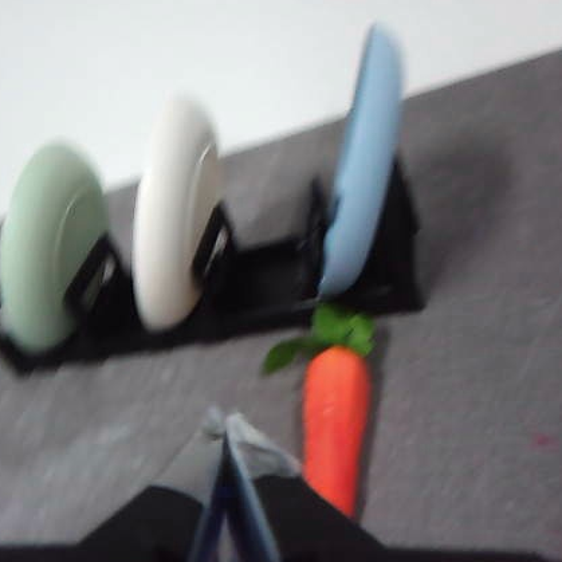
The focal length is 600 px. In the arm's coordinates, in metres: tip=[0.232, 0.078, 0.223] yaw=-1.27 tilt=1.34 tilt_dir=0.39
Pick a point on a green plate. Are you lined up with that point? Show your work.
Green plate: pixel (52, 243)
Going straight down, the gripper lands: below the picture
Gap right in the picture ≈ -0.182 m
Gap up in the picture ≈ 0.342 m
Picture right, in the arm's axes = (cos(yaw), sin(yaw)) = (cos(-1.27), sin(-1.27)) = (0.296, -0.955)
Picture up, in the arm's axes = (-sin(yaw), cos(yaw)) = (0.955, 0.296)
Move = gap right · picture right + gap up · picture up = -0.182 · (0.296, -0.955) + 0.342 · (0.955, 0.296) = (0.273, 0.275) m
Goal = tip + move = (0.232, 0.078) + (0.273, 0.275) = (0.505, 0.353) m
Length of the move = √(0.273² + 0.275²) = 0.387 m
Lined up (within 0.02 m)? 0.387 ≥ 0.02, so no
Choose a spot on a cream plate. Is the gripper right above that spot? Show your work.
Cream plate: pixel (176, 208)
Going straight down, the gripper lands: below the picture
Gap right in the picture ≈ -0.064 m
Gap up in the picture ≈ 0.297 m
Picture right, in the arm's axes = (cos(yaw), sin(yaw)) = (cos(-1.27), sin(-1.27)) = (0.296, -0.955)
Picture up, in the arm's axes = (-sin(yaw), cos(yaw)) = (0.955, 0.296)
Move = gap right · picture right + gap up · picture up = -0.064 · (0.296, -0.955) + 0.297 · (0.955, 0.296) = (0.265, 0.149) m
Goal = tip + move = (0.232, 0.078) + (0.265, 0.149) = (0.497, 0.227) m
Length of the move = √(0.265² + 0.149²) = 0.304 m
Lined up (within 0.02 m)? 0.304 ≥ 0.02, so no
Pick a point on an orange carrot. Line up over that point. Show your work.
Orange carrot: pixel (337, 423)
Going straight down, the gripper lands: below the picture
Gap right in the picture ≈ 0.005 m
Gap up in the picture ≈ 0.165 m
Picture right, in the arm's axes = (cos(yaw), sin(yaw)) = (cos(-1.27), sin(-1.27)) = (0.296, -0.955)
Picture up, in the arm's axes = (-sin(yaw), cos(yaw)) = (0.955, 0.296)
Move = gap right · picture right + gap up · picture up = 0.005 · (0.296, -0.955) + 0.165 · (0.955, 0.296) = (0.159, 0.044) m
Goal = tip + move = (0.232, 0.078) + (0.159, 0.044) = (0.391, 0.122) m
Length of the move = √(0.159² + 0.044²) = 0.165 m
Lined up before moving (within 0.02 m)? 0.165 ≥ 0.02, so no
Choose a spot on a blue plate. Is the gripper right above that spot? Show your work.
Blue plate: pixel (361, 154)
Going straight down, the gripper lands: below the picture
Gap right in the picture ≈ 0.064 m
Gap up in the picture ≈ 0.264 m
Picture right, in the arm's axes = (cos(yaw), sin(yaw)) = (cos(-1.27), sin(-1.27)) = (0.296, -0.955)
Picture up, in the arm's axes = (-sin(yaw), cos(yaw)) = (0.955, 0.296)
Move = gap right · picture right + gap up · picture up = 0.064 · (0.296, -0.955) + 0.264 · (0.955, 0.296) = (0.271, 0.017) m
Goal = tip + move = (0.232, 0.078) + (0.271, 0.017) = (0.503, 0.095) m
Length of the move = √(0.271² + 0.017²) = 0.272 m
Lined up (within 0.02 m)? 0.272 ≥ 0.02, so no
